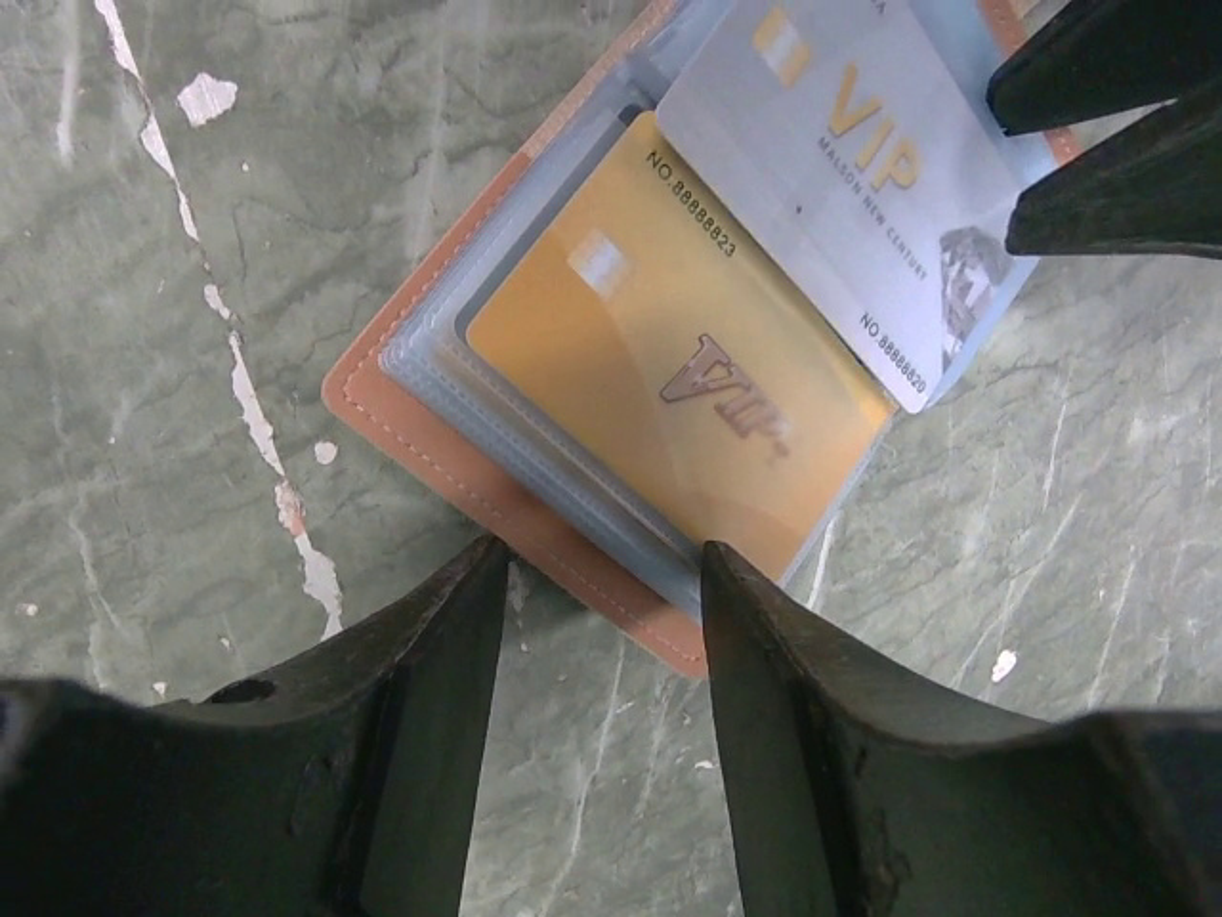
### Trimming the image upward from its lower edge, which of the pale bluish-white VIP credit card at pixel (833, 123) or the gold card at pixel (646, 325) is the last to be trimmed off?
the pale bluish-white VIP credit card

### Which direction, left or right as seen by the camera, moves the pale bluish-white VIP credit card at pixel (833, 123) horizontally farther from the gold card at pixel (646, 325)?
right

### If the robot clears objects from left to right in the image, which does it pick first, the pale bluish-white VIP credit card at pixel (833, 123) or the gold card at pixel (646, 325)?
the gold card

